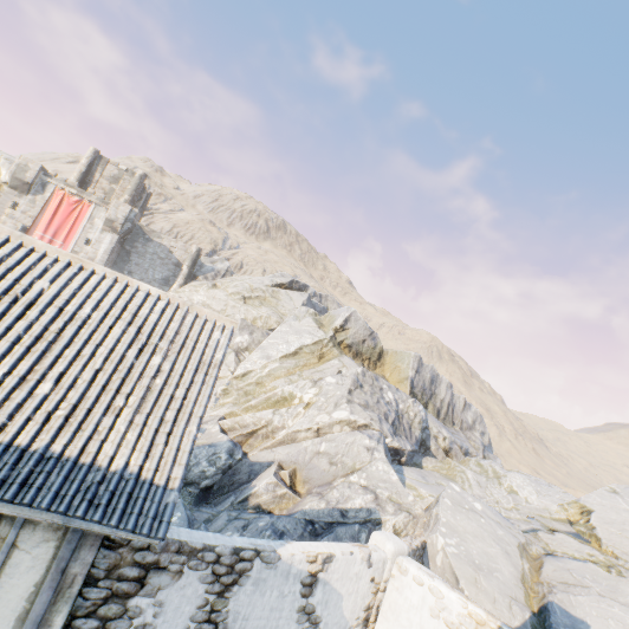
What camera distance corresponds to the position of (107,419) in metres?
5.58

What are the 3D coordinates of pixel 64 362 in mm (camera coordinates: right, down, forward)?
(-3620, 704, 5779)

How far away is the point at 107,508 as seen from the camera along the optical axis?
4.84 m

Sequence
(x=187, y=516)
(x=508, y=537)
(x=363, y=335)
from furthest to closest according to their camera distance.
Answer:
(x=363, y=335), (x=187, y=516), (x=508, y=537)

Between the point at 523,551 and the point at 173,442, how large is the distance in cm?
1060

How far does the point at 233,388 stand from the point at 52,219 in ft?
74.7

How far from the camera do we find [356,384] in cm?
2065

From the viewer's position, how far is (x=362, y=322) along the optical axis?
30.9m

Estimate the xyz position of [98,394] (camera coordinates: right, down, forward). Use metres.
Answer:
(-3.10, 1.16, 5.71)

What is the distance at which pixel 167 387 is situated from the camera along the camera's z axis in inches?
248

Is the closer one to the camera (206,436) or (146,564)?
(146,564)

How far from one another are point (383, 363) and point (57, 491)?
2812 cm

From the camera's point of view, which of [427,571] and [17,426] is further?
[427,571]

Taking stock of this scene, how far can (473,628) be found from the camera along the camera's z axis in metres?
7.18

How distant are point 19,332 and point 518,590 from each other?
1168 cm

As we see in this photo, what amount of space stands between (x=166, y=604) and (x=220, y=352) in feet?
12.7

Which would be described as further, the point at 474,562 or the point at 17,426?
the point at 474,562

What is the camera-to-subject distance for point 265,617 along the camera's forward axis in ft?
22.3

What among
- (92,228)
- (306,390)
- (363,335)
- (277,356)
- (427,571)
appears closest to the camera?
(427,571)

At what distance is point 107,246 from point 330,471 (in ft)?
101

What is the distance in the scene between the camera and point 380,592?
8.12m

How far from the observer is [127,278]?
7175 mm

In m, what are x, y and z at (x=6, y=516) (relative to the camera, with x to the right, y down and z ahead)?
(-3.67, 2.42, 4.82)
